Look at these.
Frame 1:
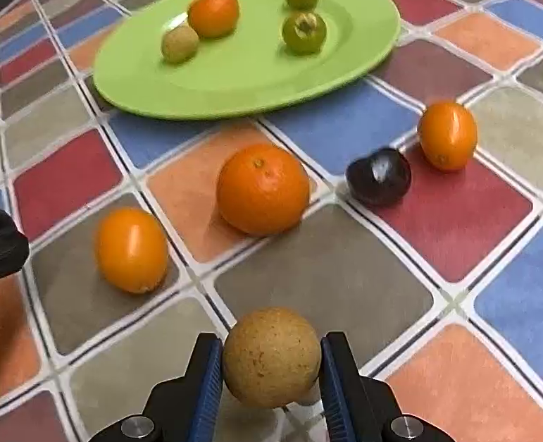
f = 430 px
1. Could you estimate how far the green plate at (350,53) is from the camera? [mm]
254 millimetres.
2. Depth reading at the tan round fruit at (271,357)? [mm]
108 millimetres.
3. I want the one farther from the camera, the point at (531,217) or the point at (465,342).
The point at (531,217).
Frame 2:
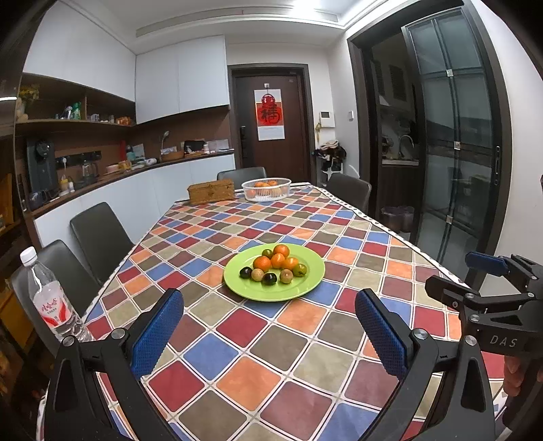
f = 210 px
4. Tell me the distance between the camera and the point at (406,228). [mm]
2140 millimetres.
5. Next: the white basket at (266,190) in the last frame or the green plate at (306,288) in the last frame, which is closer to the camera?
The green plate.
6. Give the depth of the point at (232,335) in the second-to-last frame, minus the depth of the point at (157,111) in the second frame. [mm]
-1554 millimetres.
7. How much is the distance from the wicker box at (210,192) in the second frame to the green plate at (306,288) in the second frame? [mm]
870 millimetres.
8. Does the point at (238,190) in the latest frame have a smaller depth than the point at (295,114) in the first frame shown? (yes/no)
No.
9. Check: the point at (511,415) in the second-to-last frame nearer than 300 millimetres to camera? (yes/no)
Yes.
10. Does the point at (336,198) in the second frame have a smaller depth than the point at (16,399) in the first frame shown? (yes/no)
No.
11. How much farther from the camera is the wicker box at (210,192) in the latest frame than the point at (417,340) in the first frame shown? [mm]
941 millimetres.
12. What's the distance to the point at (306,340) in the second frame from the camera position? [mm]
292 millimetres.
